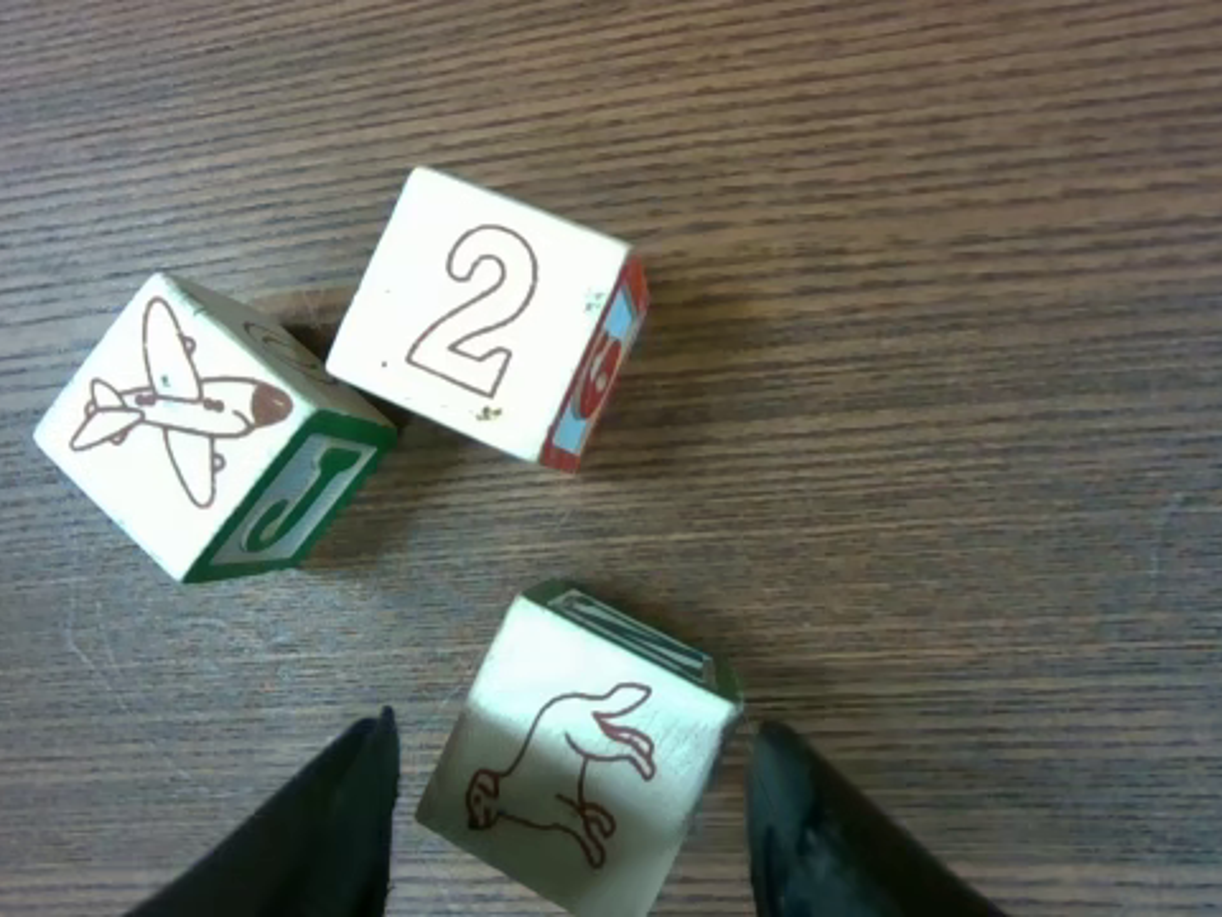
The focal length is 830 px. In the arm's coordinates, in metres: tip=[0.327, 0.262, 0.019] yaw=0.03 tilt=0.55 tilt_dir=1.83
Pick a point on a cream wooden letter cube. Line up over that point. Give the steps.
Cream wooden letter cube: pixel (571, 775)
Spot straight below the gripper: (571, 760)
Gap right in the picture: about 0.001 m
Gap up in the picture: about 0.002 m
Picture right, in the arm's axes = (cos(yaw), sin(yaw)) = (cos(0.03), sin(0.03)) = (1.000, 0.030)
Picture up, in the arm's axes = (-sin(yaw), cos(yaw)) = (-0.030, 1.000)
Move = gap right * picture right + gap up * picture up = 0.001 * (1.000, 0.030) + 0.002 * (-0.030, 1.000) = (0.001, 0.002) m
Goal = tip + move = (0.327, 0.262) + (0.001, 0.002) = (0.328, 0.264) m
Distance to move = sqrt(0.001^2 + 0.002^2) = 0.002 m
Lined up before the move (within 0.02 m)? 0.002 < 0.02, so yes
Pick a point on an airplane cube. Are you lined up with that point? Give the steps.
Airplane cube: pixel (204, 431)
Spot straight below the gripper: (571, 760)
Gap right in the picture: about -0.048 m
Gap up in the picture: about 0.038 m
Picture right, in the arm's axes = (cos(yaw), sin(yaw)) = (cos(0.03), sin(0.03)) = (1.000, 0.030)
Picture up, in the arm's axes = (-sin(yaw), cos(yaw)) = (-0.030, 1.000)
Move = gap right * picture right + gap up * picture up = -0.048 * (1.000, 0.030) + 0.038 * (-0.030, 1.000) = (-0.049, 0.037) m
Goal = tip + move = (0.327, 0.262) + (-0.049, 0.037) = (0.278, 0.299) m
Distance to move = sqrt((-0.049)^2 + 0.037^2) = 0.061 m
Lined up (within 0.02 m)? 0.061 >= 0.02, so no
